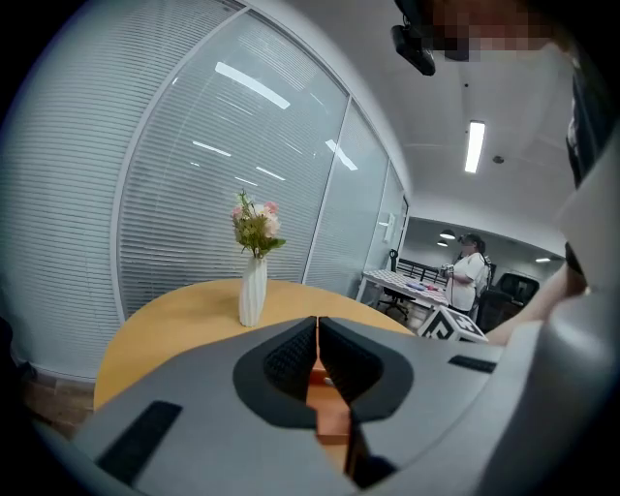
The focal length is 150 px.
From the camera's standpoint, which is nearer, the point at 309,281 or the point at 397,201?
the point at 309,281

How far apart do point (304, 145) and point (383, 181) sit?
1.373m

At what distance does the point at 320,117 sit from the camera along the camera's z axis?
827 millimetres

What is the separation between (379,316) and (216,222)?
0.889 m

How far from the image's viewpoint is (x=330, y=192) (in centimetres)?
107.9

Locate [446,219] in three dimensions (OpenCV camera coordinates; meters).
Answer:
(3.116, -0.642, 2.655)

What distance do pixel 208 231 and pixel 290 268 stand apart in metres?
0.561

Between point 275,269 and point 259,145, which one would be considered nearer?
point 259,145

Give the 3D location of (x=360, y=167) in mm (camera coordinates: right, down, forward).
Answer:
(482, -783, 1287)

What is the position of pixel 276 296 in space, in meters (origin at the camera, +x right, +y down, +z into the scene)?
(-0.159, 0.228, 0.637)

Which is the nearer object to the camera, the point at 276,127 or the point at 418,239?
the point at 276,127

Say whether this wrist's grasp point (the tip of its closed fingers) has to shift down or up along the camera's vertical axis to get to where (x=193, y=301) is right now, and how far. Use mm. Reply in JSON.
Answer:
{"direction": "down", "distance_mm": 134}

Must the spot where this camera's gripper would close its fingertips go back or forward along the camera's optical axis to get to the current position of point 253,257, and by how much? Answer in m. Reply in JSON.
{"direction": "forward", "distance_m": 0.261}

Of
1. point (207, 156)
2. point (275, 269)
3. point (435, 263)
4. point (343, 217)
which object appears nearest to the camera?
point (207, 156)

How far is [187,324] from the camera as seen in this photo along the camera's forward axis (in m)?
0.302

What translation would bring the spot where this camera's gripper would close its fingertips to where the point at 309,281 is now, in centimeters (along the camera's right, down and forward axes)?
(-2.4, 22.3, 104.5)

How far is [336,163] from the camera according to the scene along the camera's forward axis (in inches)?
41.14

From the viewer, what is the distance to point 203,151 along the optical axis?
480 millimetres

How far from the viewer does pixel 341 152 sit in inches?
41.43

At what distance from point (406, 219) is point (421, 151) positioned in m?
1.707

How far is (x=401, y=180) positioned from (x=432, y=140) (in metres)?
1.337

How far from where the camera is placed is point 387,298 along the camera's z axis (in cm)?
275.1

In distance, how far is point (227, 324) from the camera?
366 mm

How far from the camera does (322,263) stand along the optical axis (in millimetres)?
1214

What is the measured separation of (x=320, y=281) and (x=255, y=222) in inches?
41.10

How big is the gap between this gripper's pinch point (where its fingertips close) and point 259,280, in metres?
0.302

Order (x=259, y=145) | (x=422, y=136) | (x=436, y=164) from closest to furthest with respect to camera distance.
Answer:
(x=259, y=145) → (x=422, y=136) → (x=436, y=164)
